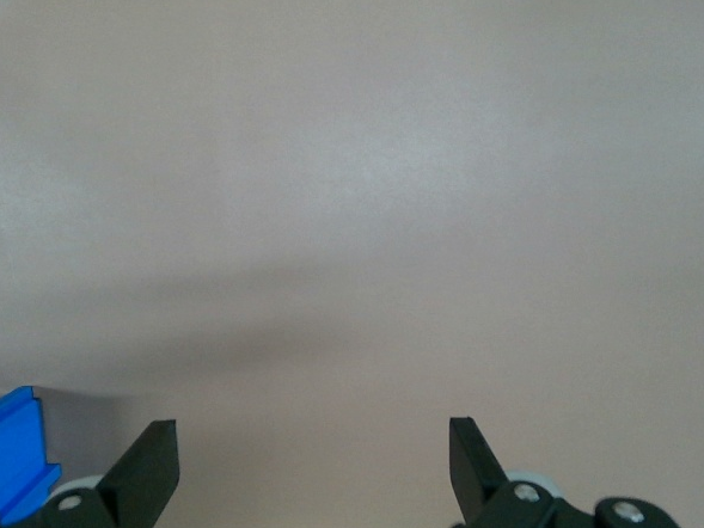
1. Can you tell how far the surface at (269,352) is from the camera? In millimeters, please. Roughly is fine. Leave out the unit.
652
2. In three-dimensional space, how far apart are the surface at (179,221) and the surface at (225,318)? In millimeters, please. Roughly is fine. Leave out the unit.
147
3. Which of the surface at (5,415) and the surface at (656,454) is at the greater distance from the camera?
surface at (656,454)
4. depth from camera for the surface at (463,252)
In millimeters, please. Roughly is fine. Leave out the unit.
649
5. Estimate depth: the surface at (225,318). In millimeters, please. Roughly is fine. Leave out the unit.
643
6. Along the viewing direction, how far away is the surface at (442,202)? In millimeters, please. Roughly is fine. Leave out the unit.
639
7. Give me the depth of the surface at (179,221). In millimeters, please. Roughly is fine. Leave out the unit.
624
